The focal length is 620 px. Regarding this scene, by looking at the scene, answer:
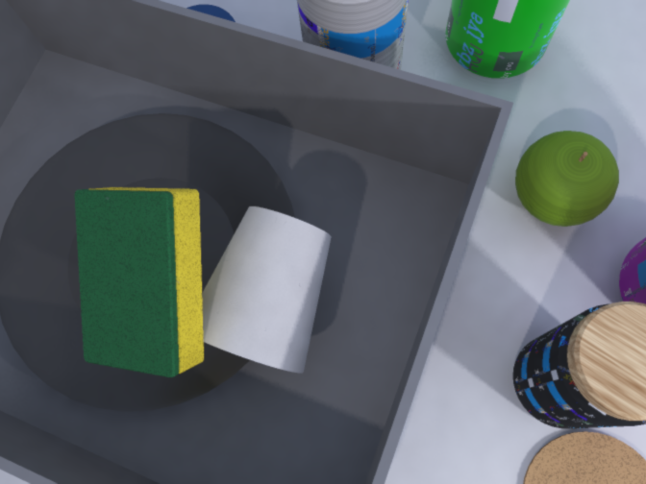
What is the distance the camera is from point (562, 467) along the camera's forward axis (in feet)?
1.375

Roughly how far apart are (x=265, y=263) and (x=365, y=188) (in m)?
0.148

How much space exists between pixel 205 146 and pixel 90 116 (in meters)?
0.113

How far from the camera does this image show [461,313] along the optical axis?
0.458m

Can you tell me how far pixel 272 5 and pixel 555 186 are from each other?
29.5 cm

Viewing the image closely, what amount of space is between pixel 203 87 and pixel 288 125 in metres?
0.076

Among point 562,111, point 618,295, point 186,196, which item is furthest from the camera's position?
point 562,111

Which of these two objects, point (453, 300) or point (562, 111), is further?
point (562, 111)

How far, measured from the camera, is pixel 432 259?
46.8 centimetres

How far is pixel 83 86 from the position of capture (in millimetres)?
532

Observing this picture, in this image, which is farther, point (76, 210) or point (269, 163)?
point (269, 163)

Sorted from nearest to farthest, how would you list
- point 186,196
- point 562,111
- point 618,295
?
point 186,196
point 618,295
point 562,111

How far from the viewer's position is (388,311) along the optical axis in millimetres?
458

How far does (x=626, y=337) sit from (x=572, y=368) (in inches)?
1.20

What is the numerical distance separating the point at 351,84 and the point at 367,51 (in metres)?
0.040

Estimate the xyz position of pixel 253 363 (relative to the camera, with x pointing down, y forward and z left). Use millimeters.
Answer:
(89, 452, 51)

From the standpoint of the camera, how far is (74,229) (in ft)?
1.598

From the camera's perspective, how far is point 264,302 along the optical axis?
0.364 metres

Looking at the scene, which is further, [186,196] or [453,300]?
[453,300]

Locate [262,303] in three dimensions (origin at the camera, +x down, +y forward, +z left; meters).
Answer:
(0.037, 0.364, 0.035)

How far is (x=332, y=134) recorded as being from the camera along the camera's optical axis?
1.617 feet

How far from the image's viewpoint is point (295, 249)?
1.229 ft

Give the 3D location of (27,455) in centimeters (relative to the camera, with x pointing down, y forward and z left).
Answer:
(12.4, 35.4, 17.2)
